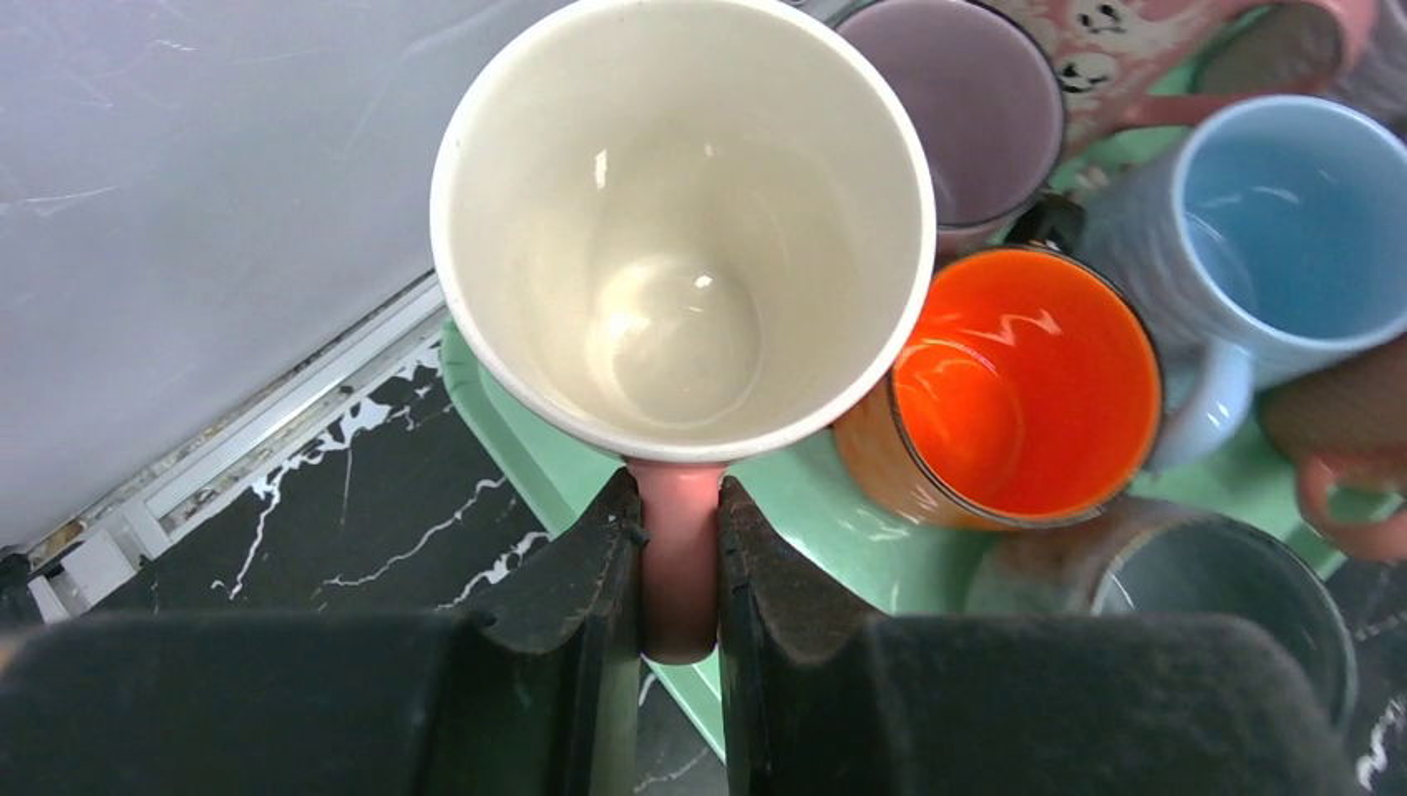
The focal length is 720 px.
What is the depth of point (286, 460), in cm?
29.6
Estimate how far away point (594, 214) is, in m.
0.15
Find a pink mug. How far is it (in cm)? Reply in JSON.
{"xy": [1115, 42], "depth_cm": 23.6}
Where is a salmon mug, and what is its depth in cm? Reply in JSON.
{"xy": [681, 203], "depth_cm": 15.1}
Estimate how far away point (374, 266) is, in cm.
31.1
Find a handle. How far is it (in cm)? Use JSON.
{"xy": [676, 488], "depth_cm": 11.9}
